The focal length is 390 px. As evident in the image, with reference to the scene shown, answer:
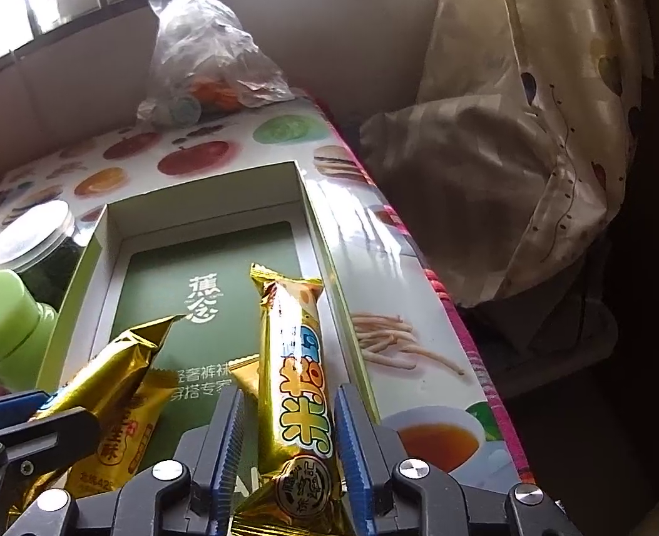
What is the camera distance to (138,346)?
148 millimetres

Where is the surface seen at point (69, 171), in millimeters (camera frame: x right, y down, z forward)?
(-358, -144, 441)

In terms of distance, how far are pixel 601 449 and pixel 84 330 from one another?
784mm

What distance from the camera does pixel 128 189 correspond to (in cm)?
35.5

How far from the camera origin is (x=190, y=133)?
465mm

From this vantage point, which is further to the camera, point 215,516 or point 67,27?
point 67,27

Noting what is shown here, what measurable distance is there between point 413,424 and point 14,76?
2.600 feet

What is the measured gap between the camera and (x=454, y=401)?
6.28 inches

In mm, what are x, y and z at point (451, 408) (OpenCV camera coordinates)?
(55, 61, 157)

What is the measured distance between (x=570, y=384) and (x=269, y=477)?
74.1 cm

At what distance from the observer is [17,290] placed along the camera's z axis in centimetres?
14.8

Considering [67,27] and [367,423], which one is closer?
[367,423]

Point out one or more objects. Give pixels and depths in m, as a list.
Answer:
- gold snack bar (124, 371): 0.140 m
- white open box (199, 183): 0.263 m

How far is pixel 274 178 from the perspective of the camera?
0.892 ft

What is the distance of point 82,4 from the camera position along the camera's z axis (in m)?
0.457

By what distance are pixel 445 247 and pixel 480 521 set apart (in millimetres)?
523

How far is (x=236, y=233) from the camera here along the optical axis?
0.266 m

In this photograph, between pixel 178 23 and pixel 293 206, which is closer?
pixel 293 206
